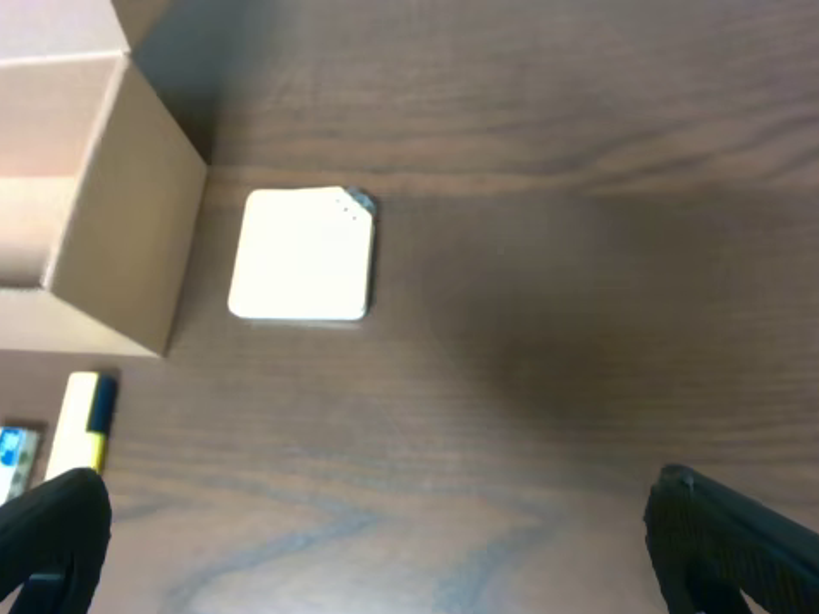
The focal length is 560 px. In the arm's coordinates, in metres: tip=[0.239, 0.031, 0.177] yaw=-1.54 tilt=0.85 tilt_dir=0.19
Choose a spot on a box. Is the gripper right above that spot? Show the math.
Box: pixel (54, 255)
Going straight down, the gripper lands at: (442, 534)
Error right in the image ≈ -0.157 m
Error up in the image ≈ 0.109 m
Image right, in the arm's axes = (cos(yaw), sin(yaw)) = (cos(-1.54), sin(-1.54)) = (0.031, -1.000)
Image up, in the arm's axes = (-sin(yaw), cos(yaw)) = (1.000, 0.031)
Move = error right × image right + error up × image up = -0.157 × (0.031, -1.000) + 0.109 × (1.000, 0.031) = (0.104, 0.160) m
New position = tip + move = (0.239, 0.031) + (0.104, 0.160) = (0.343, 0.191) m
Distance to move = √(0.104² + 0.160²) = 0.191 m
Lined up (within 0.02 m)? 0.191 ≥ 0.02, so no
